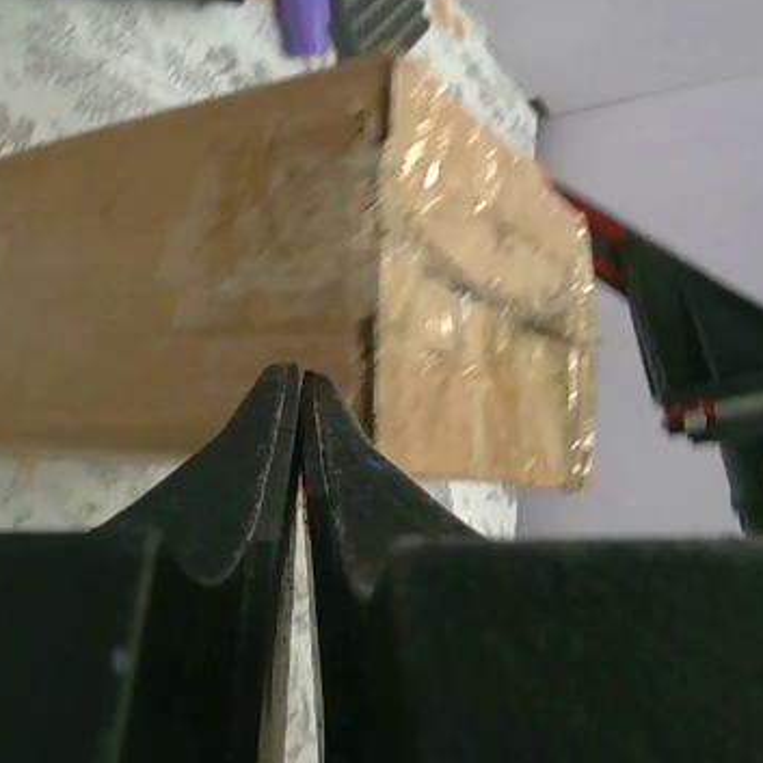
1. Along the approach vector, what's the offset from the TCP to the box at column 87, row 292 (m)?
Around 0.070 meters.
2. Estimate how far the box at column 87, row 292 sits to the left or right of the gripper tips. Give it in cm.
Left by 6.1 centimeters.
